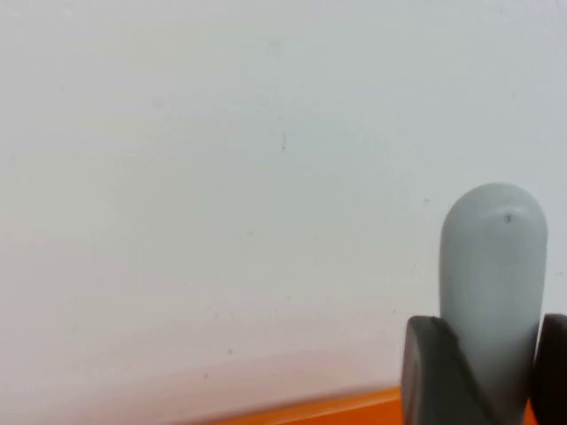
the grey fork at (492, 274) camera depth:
0.115 meters
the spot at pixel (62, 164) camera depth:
0.194 meters
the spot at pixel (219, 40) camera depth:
0.197 meters
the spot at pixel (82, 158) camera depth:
0.196 meters
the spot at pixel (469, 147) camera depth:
0.243 meters
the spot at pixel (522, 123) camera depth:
0.248 meters
